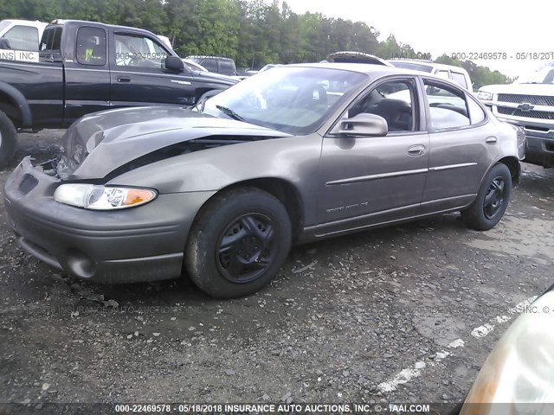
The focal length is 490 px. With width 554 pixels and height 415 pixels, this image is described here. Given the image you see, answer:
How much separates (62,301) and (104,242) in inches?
25.2

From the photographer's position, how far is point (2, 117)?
5590mm

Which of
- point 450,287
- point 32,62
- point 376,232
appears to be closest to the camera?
point 450,287

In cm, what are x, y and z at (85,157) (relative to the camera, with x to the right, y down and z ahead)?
(-115, -30, 293)

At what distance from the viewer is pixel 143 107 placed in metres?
3.85

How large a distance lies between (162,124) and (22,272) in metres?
1.36

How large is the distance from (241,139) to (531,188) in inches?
242

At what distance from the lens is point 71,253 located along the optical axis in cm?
269

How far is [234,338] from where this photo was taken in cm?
274

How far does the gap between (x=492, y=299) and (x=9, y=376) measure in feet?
10.2

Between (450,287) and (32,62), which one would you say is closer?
(450,287)

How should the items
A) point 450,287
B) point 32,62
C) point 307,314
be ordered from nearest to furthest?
1. point 307,314
2. point 450,287
3. point 32,62

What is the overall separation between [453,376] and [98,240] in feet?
6.65

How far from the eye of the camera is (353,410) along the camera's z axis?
7.52ft

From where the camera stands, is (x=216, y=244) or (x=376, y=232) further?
(x=376, y=232)

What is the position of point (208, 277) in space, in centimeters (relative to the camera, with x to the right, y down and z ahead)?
(-42, 43, 295)

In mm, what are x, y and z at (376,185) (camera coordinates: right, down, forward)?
(760, -168, 3711)

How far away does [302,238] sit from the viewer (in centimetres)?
343

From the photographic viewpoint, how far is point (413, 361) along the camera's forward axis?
2.70 metres

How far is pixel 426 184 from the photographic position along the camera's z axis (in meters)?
4.11

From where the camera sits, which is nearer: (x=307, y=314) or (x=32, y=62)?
(x=307, y=314)

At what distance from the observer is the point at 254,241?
309 cm

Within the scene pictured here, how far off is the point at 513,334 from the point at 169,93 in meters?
6.26
